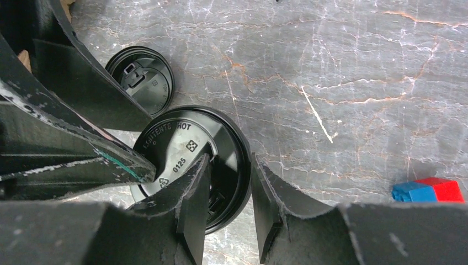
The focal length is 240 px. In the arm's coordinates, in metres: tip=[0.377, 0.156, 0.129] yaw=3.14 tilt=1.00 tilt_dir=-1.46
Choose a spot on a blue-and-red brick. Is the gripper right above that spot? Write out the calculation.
Blue-and-red brick: at (431, 190)
Where the gripper would land: (231, 160)
Offset right in the image ≈ 0.161 m
Offset up in the image ≈ -0.026 m
Image right, in the arm's axes = (cos(yaw), sin(yaw)) = (cos(3.14), sin(3.14)) = (-1.000, 0.002)
Image up, in the arm's axes = (-sin(yaw), cos(yaw)) = (-0.002, -1.000)
Move = offset right * image right + offset up * image up = 0.161 * (-1.000, 0.002) + (-0.026) * (-0.002, -1.000) = (-0.161, 0.026) m
New position = tip + move = (0.377, 0.156) + (-0.161, 0.026) = (0.216, 0.182) m
Length of the move = sqrt((-0.161)^2 + 0.026^2) = 0.163 m
Lined up (within 0.02 m)? 0.163 >= 0.02, so no
